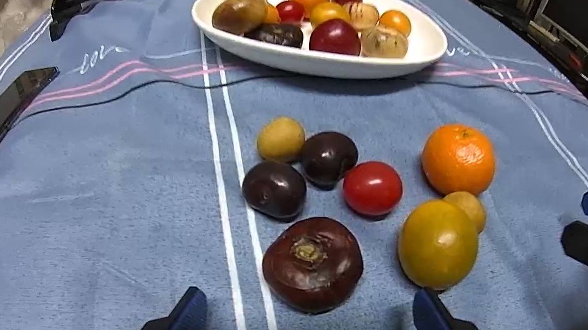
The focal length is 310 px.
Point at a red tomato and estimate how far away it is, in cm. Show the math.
Location: (372, 186)
Edge pixels: (343, 188), (402, 188)
Size in pixels = 402 - 343 = 59 px
Physical size ~ 3.0 cm
Depth = focal length * physical size / size in pixels = 310 * 3.0 / 59 = 15.8 cm
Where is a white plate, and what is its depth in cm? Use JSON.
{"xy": [427, 41], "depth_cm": 26.9}
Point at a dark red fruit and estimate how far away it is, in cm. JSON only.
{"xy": [335, 36], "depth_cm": 20.4}
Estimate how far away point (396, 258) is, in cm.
14.8
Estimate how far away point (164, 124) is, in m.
0.186
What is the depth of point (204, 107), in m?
0.198
